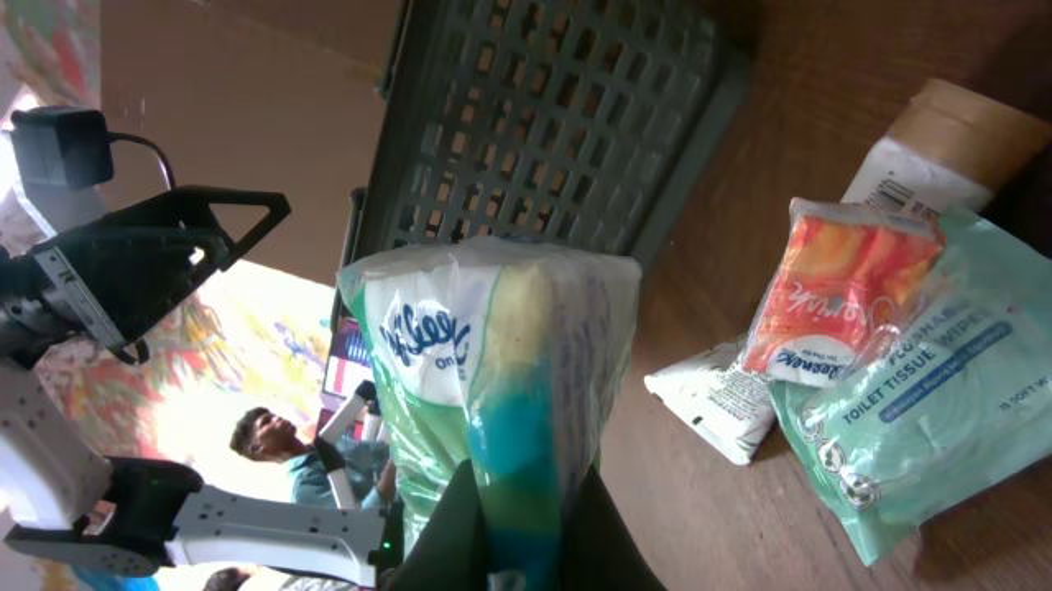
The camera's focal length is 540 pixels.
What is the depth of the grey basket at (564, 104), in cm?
46.3
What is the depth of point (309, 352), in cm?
265.4
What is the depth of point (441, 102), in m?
0.422
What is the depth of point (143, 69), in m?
0.753
